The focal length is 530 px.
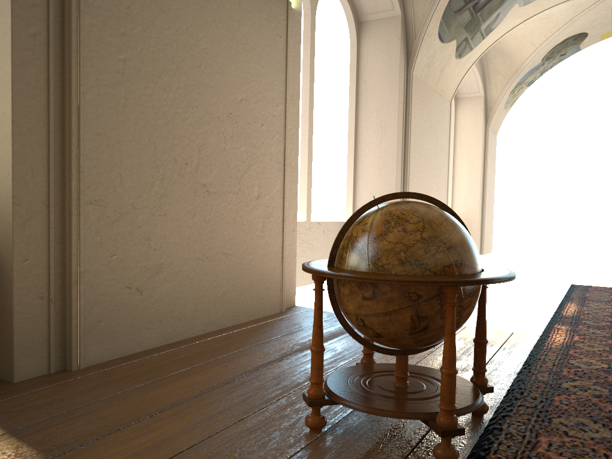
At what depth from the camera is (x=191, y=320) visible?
5.42 metres

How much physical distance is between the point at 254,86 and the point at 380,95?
5140mm

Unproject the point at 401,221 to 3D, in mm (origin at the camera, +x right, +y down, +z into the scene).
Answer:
(534, -105, 2967)

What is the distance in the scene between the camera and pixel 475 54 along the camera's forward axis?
43.2ft

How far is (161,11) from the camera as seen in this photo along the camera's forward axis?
4.87 metres

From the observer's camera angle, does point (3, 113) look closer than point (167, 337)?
Yes

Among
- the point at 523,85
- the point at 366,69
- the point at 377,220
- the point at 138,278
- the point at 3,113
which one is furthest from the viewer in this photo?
the point at 523,85

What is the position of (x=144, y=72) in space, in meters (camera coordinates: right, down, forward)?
(-1.44, -1.50, 4.74)

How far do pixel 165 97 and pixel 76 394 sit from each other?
9.01 ft

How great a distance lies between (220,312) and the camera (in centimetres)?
582

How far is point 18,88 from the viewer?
3.84 m

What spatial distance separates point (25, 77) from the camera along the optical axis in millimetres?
3878

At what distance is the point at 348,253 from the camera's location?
305 centimetres

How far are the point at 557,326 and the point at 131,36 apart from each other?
5.51 metres

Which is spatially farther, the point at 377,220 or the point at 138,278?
the point at 138,278

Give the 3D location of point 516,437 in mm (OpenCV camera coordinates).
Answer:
(1226, 1147, 3083)

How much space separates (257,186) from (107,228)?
2.22m

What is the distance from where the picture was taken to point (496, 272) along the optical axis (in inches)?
119

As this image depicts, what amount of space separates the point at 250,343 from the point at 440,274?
2.80m

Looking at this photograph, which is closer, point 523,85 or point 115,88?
point 115,88

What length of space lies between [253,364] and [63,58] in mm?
2892

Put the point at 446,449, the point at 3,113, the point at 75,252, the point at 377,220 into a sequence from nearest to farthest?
1. the point at 446,449
2. the point at 377,220
3. the point at 3,113
4. the point at 75,252

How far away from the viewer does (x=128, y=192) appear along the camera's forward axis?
4640 millimetres
